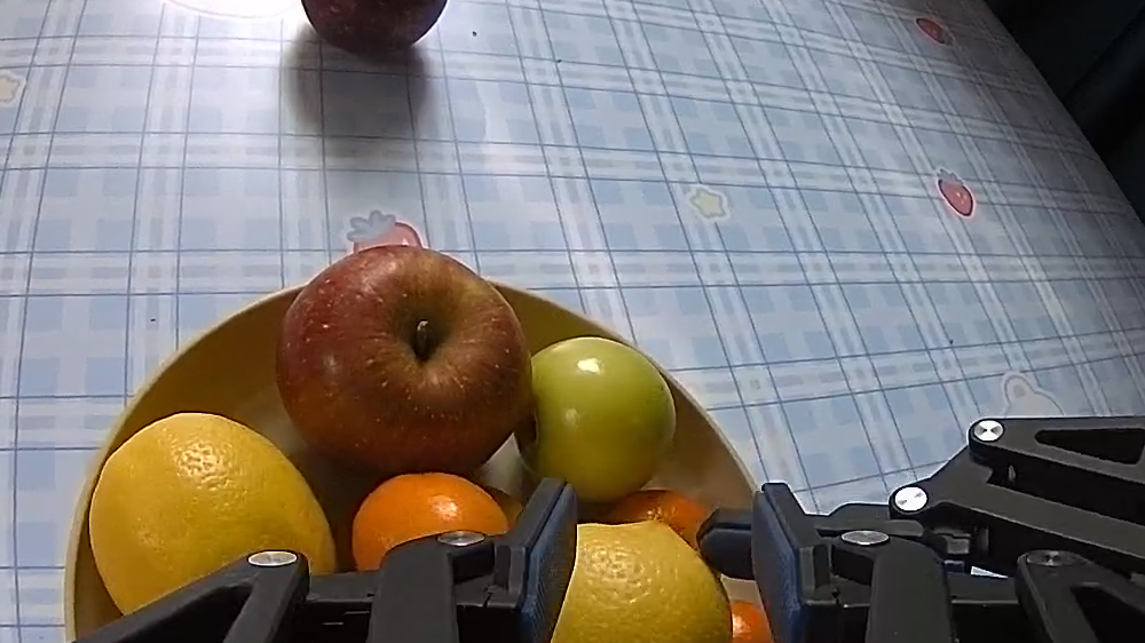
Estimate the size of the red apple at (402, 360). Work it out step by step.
Actual span ≈ 5.5 cm
Edges: (396, 245), (408, 470)
Span in the image = sqrt((408 - 396)^2 + (470 - 245)^2) = 225 px
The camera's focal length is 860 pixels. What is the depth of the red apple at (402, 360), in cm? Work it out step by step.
Depth = focal length * actual span / span in the image = 860 * 5.5 / 225 = 21.0 cm
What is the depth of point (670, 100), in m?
0.381
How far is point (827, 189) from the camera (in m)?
0.392
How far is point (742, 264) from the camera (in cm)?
34.2
